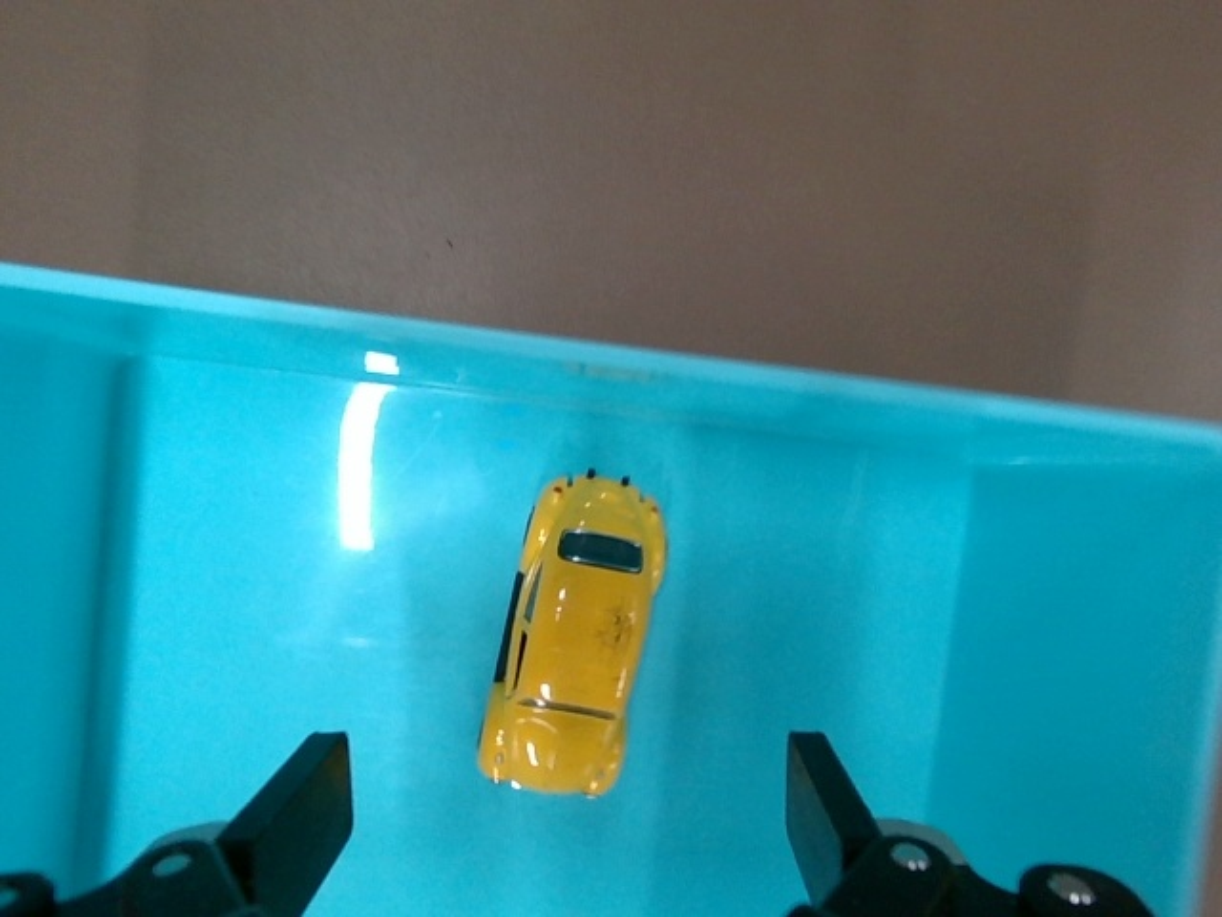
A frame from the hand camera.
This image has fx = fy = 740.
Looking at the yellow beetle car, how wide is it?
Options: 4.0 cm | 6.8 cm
4.0 cm
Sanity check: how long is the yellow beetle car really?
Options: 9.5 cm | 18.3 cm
9.5 cm
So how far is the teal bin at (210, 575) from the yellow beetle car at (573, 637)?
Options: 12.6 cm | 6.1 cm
12.6 cm
